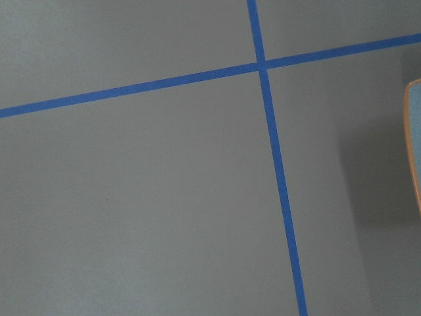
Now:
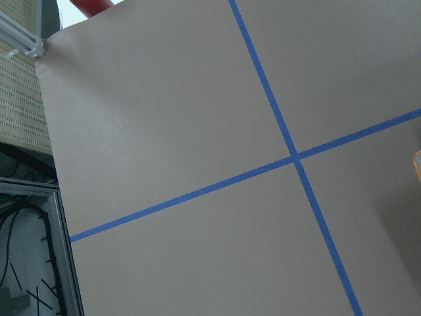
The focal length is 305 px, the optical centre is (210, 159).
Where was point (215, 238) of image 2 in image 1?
[144, 151]
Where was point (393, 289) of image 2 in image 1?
[334, 229]
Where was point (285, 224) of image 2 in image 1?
[233, 145]
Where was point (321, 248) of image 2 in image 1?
[269, 178]
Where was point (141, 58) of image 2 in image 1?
out of view
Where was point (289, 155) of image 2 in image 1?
[255, 60]
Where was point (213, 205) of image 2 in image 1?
[147, 108]
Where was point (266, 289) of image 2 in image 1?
[198, 216]
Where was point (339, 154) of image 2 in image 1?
[313, 71]
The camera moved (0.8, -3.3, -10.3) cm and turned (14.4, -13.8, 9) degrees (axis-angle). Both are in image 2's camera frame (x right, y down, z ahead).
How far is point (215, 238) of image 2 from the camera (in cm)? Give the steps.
Same point in image 1: (144, 151)
Lens distortion: small
Without the rotation = (144, 151) rotated by (-14.4, 13.8, -9) degrees = (223, 233)
Shift in x = 223 - 215 = 8 px, too small to triangulate
Depth ≈ 46.1 cm
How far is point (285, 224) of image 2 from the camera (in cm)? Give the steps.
Same point in image 1: (233, 145)
Lens distortion: small
Without the rotation = (233, 145) rotated by (-14.4, 13.8, -9) degrees = (315, 214)
Shift in x = 315 - 285 = 30 px
Pixels from centre = 315 - 210 = 105 px
Depth = (focal length × move right - pixels from centre × move ahead) / shift = (305 × 0.8 - 105 × (-10.3)) / 30 = (244 - (-1081.5)) / 30 = 1325.5 / 30 = 44.2 cm
